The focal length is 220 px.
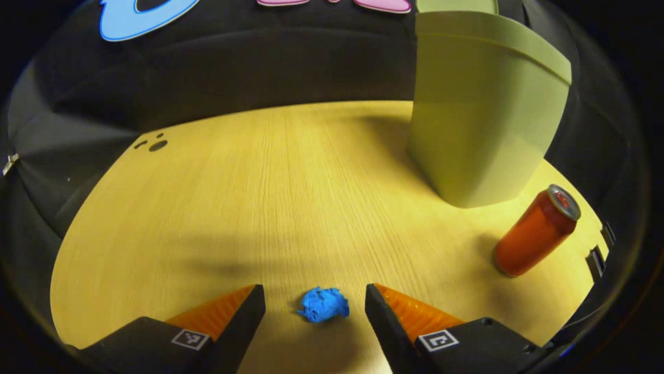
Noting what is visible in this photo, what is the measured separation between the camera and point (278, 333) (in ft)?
0.465

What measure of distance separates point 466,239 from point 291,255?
210mm

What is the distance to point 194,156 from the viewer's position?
349mm

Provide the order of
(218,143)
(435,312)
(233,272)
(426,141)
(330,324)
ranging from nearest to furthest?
(435,312) → (330,324) → (233,272) → (426,141) → (218,143)

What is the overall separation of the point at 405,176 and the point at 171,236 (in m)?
0.341

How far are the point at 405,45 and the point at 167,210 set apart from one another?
25.36 inches

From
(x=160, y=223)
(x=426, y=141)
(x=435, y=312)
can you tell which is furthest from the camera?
(x=426, y=141)

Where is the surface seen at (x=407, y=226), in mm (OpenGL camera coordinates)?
(91, -53, -248)

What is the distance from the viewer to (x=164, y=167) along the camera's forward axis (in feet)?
1.060

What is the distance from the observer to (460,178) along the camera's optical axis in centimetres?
24.8

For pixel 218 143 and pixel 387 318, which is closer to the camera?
pixel 387 318

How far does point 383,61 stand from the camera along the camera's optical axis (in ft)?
1.487

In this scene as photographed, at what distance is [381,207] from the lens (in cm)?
27.2

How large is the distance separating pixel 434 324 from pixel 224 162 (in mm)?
368

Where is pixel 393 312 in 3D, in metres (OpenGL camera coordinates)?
(0.036, -0.078, -0.100)

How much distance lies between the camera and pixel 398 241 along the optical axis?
0.231 m

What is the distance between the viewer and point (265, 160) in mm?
341

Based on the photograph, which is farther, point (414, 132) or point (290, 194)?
point (414, 132)

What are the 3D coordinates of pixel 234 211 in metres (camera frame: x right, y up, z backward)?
(-0.120, -0.034, -0.253)

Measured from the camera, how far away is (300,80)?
0.464m

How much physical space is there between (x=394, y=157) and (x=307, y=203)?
18.3 cm

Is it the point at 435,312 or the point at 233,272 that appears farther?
the point at 233,272

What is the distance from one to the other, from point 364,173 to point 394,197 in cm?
6.5
